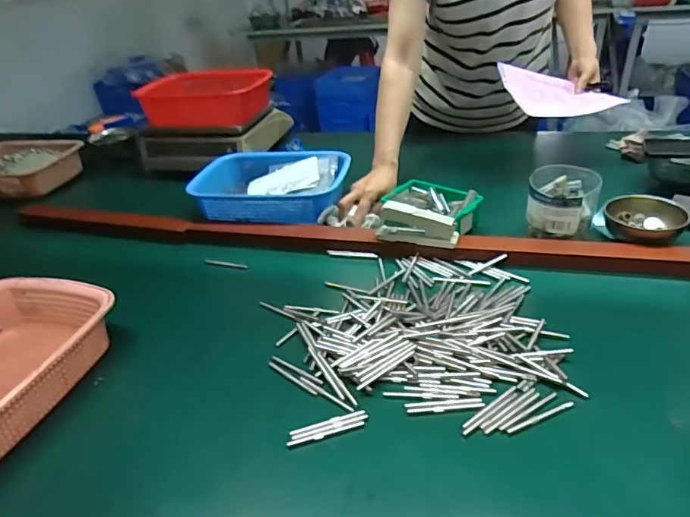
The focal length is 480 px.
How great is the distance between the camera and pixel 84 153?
120.1 centimetres

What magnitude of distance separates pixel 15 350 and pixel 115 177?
0.77 m

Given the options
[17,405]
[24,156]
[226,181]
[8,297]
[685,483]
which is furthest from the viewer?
[24,156]

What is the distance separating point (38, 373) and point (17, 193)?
30.47 inches

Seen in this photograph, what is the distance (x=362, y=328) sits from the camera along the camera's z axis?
0.59 m

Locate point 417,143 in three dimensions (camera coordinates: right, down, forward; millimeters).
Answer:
(189, -300, 1267)

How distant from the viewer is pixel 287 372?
554mm

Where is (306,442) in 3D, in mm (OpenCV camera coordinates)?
(-38, 182, 470)

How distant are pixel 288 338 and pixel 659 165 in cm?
74.4

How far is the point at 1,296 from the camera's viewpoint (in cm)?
64.3

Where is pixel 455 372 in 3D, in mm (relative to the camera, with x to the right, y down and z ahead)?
(122, 126, 525)

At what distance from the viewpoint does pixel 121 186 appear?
132.7cm

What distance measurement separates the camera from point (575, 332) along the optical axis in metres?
0.67

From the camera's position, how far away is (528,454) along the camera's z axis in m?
0.44

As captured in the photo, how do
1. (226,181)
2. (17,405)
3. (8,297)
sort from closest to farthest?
(17,405)
(8,297)
(226,181)

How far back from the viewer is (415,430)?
1.539ft

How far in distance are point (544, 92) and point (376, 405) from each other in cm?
77.0

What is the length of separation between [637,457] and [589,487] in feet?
0.20

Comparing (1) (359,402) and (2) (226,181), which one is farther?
(2) (226,181)

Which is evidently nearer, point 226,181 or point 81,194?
point 226,181

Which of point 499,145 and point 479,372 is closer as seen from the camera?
point 479,372

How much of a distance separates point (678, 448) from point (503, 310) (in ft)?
0.74

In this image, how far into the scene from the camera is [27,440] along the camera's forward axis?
1.640 ft
